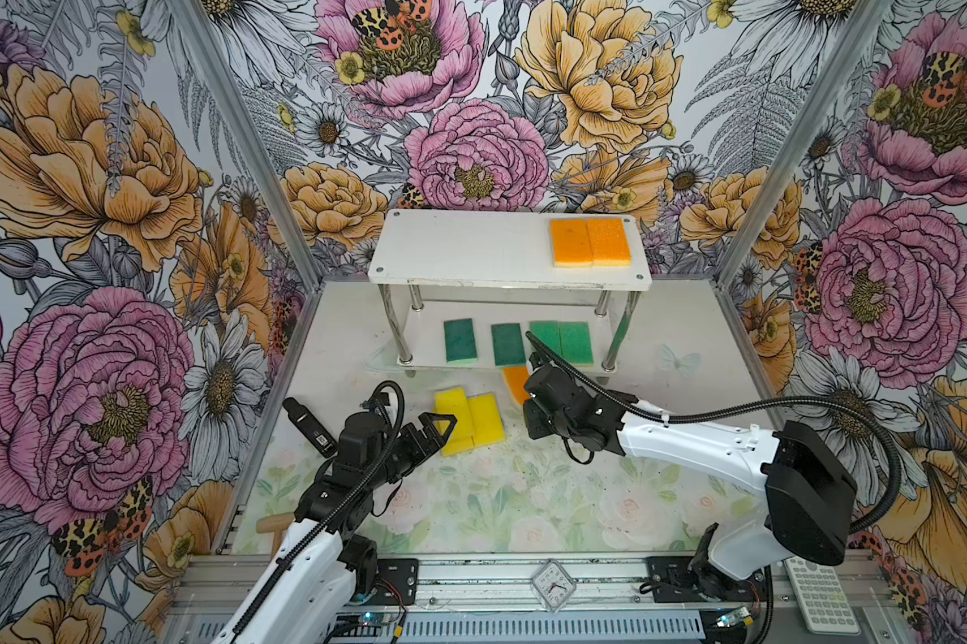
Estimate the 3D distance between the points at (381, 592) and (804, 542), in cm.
64.1
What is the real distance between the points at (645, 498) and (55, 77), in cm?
112.4
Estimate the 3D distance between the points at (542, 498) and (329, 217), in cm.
86.4
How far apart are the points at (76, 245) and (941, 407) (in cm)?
127.2
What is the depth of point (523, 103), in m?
0.92
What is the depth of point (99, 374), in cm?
60.6
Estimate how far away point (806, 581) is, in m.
0.74
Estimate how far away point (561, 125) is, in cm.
95.8
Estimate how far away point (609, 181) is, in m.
1.06
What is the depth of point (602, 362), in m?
0.97
